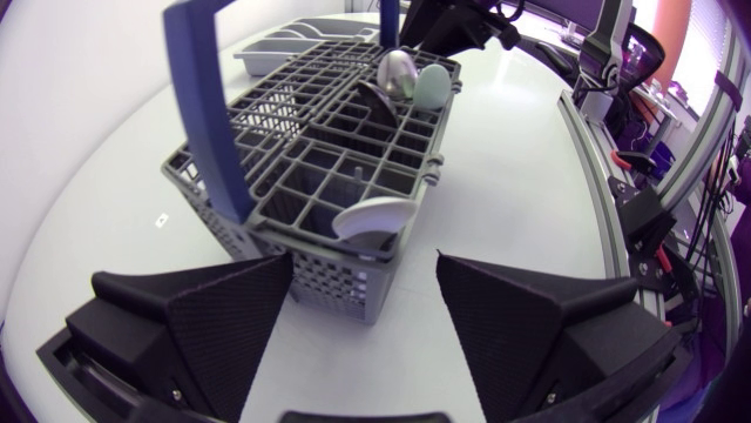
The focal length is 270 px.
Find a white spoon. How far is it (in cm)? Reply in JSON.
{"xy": [374, 222], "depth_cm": 8.8}
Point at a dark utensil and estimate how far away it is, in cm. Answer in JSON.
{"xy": [381, 107], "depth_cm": 13.3}
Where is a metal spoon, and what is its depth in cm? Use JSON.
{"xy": [396, 73], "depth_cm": 15.6}
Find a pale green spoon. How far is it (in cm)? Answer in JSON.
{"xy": [432, 84], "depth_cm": 14.4}
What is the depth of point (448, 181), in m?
0.28
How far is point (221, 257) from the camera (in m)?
0.22
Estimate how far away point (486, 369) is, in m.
0.06
